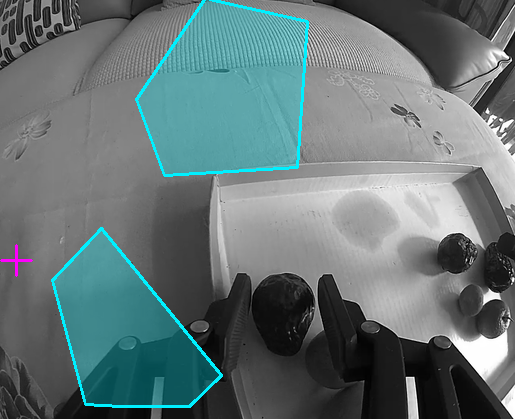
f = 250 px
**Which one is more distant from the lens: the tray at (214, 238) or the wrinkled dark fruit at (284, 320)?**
the tray

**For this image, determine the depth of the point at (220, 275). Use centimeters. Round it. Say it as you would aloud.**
thirteen centimetres

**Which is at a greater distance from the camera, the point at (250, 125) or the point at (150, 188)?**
the point at (250, 125)

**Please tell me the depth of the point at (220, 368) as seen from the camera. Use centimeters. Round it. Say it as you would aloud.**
six centimetres

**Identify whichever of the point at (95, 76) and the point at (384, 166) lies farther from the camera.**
the point at (95, 76)

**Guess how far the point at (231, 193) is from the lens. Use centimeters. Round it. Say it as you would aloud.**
seventeen centimetres

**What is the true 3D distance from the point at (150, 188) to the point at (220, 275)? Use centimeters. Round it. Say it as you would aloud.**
ten centimetres

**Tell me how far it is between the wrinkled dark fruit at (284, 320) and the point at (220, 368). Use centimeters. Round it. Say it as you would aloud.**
five centimetres

